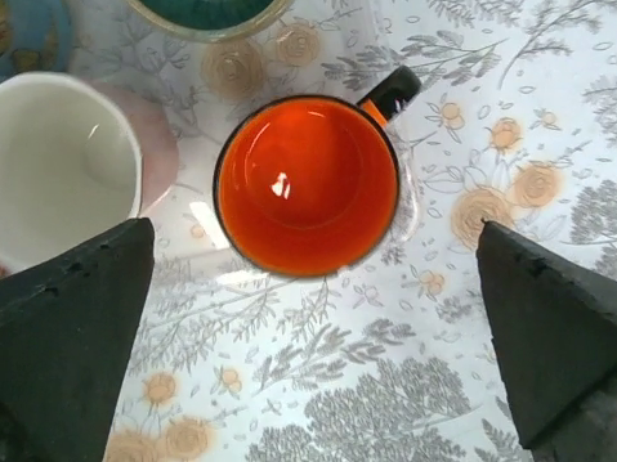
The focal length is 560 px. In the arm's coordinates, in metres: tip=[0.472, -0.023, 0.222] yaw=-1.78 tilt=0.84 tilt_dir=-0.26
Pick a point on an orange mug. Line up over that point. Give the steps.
Orange mug: at (308, 183)
Going straight down, the gripper lands at: (297, 179)
Offset right in the image ≈ 0.006 m
Offset up in the image ≈ -0.002 m
Image right, in the arm's axes = (cos(yaw), sin(yaw)) = (cos(-1.78), sin(-1.78)) = (-0.208, -0.978)
Image up, in the arm's axes = (-sin(yaw), cos(yaw)) = (0.978, -0.208)
Move = offset right × image right + offset up × image up = 0.006 × (-0.208, -0.978) + (-0.002) × (0.978, -0.208) = (-0.003, -0.005) m
Target = tip + move = (0.472, -0.023) + (-0.003, -0.005) = (0.469, -0.028) m
Length of the move = √((-0.003)² + (-0.005)²) = 0.006 m
Lined up to begin with (within 0.02 m)? 0.006 < 0.02, so yes
